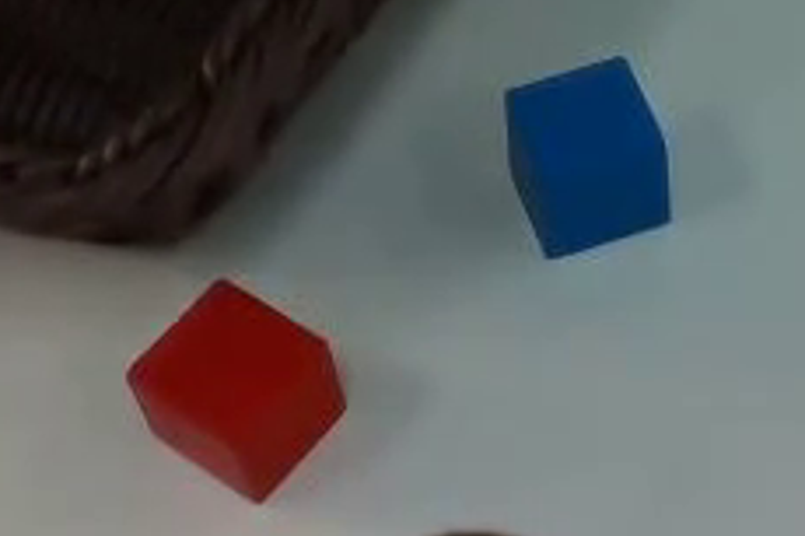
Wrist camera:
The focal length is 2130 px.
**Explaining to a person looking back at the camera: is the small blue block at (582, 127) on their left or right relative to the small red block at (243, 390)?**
Left

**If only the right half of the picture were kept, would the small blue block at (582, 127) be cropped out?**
No

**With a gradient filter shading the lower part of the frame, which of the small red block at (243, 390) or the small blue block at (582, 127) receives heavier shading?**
The small red block

